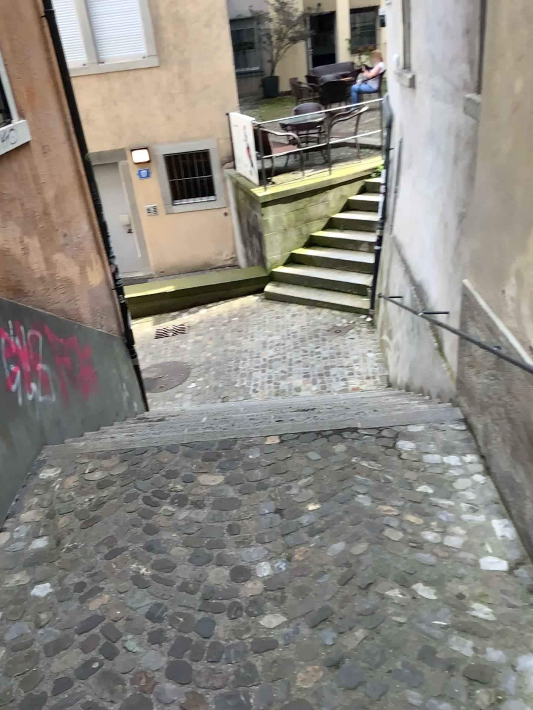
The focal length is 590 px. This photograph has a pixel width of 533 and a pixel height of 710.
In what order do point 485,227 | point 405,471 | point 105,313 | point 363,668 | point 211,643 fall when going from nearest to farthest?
1. point 363,668
2. point 211,643
3. point 485,227
4. point 405,471
5. point 105,313

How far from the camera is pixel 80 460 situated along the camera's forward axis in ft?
10.8

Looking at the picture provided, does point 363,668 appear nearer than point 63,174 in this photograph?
Yes

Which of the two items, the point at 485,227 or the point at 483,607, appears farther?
the point at 485,227

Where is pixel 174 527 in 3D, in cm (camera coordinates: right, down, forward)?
(-42, 84, 274)

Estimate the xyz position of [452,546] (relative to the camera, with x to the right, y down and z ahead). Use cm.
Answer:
(78, 83, 245)

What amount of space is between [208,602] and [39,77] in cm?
336

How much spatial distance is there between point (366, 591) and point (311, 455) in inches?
37.0

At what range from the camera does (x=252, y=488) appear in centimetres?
295

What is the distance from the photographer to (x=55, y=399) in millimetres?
3734

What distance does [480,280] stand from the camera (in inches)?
103

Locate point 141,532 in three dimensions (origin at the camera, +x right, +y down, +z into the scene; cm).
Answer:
(-57, 86, 273)

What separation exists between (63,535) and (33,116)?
264cm

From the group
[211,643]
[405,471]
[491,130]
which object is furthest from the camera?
[405,471]

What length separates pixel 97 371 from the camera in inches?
174

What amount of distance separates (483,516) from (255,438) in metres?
1.29

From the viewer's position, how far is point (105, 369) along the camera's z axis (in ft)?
15.0

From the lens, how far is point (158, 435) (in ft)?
11.2

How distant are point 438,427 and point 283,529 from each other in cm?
110

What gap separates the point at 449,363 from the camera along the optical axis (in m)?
3.77

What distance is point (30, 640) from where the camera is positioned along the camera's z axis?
7.38 ft

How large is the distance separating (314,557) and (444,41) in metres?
2.99

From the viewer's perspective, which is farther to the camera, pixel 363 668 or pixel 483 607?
pixel 483 607
